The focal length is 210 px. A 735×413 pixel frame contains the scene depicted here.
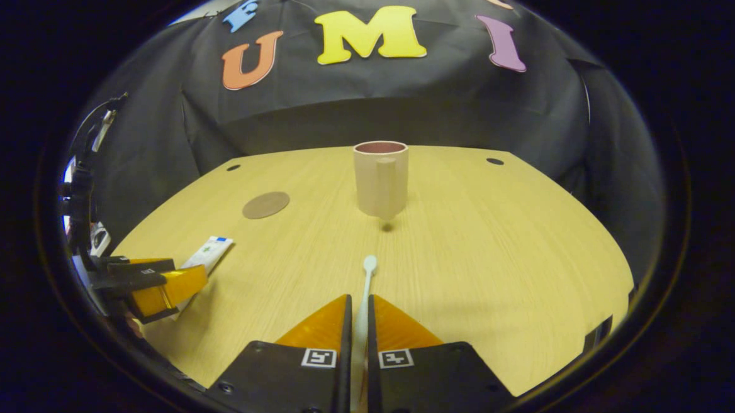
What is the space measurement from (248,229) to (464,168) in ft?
1.585

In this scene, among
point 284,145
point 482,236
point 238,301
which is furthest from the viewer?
point 284,145

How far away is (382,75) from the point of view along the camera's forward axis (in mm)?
515

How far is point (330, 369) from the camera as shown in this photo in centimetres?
5.4

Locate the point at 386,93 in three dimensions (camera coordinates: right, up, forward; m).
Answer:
(0.061, 0.397, 0.550)

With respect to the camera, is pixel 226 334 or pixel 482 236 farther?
pixel 482 236

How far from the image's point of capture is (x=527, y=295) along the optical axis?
0.506 feet

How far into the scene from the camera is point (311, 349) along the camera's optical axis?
0.066m

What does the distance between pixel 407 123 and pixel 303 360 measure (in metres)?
0.678

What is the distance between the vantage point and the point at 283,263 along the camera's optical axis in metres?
0.224

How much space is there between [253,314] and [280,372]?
0.476 ft

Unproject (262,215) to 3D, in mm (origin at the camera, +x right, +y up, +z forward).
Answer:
(-180, -15, 323)

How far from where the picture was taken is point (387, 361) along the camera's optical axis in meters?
0.059

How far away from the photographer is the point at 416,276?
0.198 meters

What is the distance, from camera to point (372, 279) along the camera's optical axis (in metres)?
0.199

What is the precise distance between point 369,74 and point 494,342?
2.378 ft

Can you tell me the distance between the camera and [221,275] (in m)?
0.200

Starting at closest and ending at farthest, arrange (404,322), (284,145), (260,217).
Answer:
(404,322) < (260,217) < (284,145)

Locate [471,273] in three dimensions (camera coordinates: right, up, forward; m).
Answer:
(0.115, -0.079, 0.195)

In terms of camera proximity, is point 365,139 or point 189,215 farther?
point 365,139

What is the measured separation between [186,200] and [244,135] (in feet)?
1.233

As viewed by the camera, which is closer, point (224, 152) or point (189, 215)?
point (189, 215)

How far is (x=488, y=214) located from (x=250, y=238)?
1.203 ft
